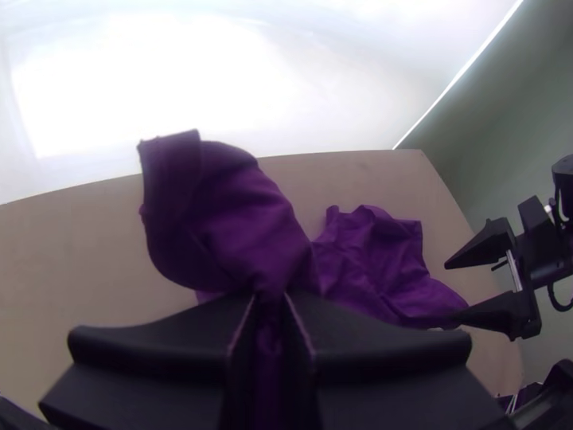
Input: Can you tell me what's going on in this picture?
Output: A crumpled piece of fabric is bunched up above a table, with gripper jaws in the foreground seeming to hold part of it. Another robot gripper reaches in from the right, close to the fabric's other end. Behind the table is a brightly lit, plain backdrop.
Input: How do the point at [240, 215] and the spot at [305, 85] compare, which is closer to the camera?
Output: The point at [240, 215]
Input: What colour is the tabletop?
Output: The tabletop is a light brownish beige.
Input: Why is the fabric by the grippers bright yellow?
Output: The fabric isn't yellow; it's purple.
